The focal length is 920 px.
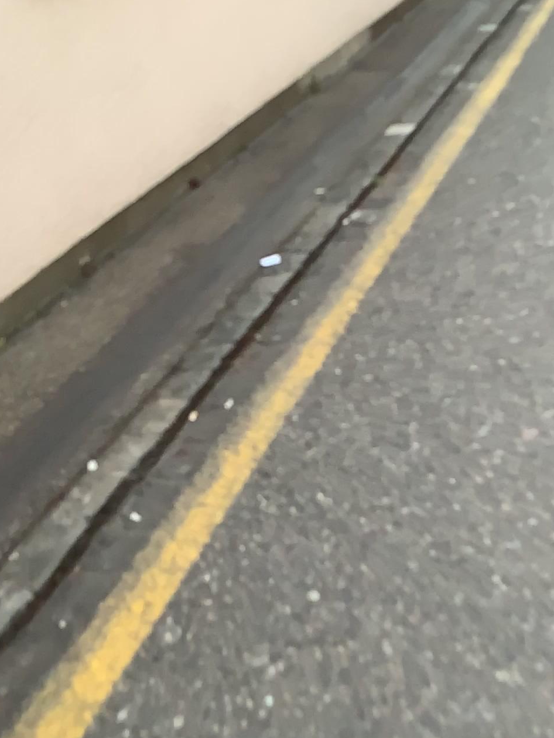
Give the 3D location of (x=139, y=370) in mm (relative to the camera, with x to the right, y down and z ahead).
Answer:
(-400, 3, 2673)

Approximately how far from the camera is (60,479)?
2.24 metres

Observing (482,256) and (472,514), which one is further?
(482,256)

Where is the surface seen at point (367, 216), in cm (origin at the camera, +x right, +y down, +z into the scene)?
(36, -60, 359)

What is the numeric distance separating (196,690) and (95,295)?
5.84 ft

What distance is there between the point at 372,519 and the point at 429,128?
2945 mm

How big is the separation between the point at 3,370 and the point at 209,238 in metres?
1.07

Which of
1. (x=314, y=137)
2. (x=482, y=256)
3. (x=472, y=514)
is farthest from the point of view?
(x=314, y=137)

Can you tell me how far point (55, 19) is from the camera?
300cm

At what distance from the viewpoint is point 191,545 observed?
202 cm

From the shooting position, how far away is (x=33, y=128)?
116 inches

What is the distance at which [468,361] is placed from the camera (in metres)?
2.50

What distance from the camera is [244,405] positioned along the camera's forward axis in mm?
2493

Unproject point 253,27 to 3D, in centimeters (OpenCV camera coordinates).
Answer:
(-12, -168, 448)

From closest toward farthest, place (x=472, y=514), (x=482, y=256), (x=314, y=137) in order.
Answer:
(x=472, y=514), (x=482, y=256), (x=314, y=137)

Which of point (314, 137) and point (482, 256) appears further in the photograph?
point (314, 137)

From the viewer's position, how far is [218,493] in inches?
85.4

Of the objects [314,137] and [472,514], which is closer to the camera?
[472,514]

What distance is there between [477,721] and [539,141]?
3120 millimetres

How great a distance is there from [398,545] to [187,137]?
2540 mm

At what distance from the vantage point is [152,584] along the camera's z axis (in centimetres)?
191

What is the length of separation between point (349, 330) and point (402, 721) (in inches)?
56.2

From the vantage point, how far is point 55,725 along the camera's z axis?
1.63 m
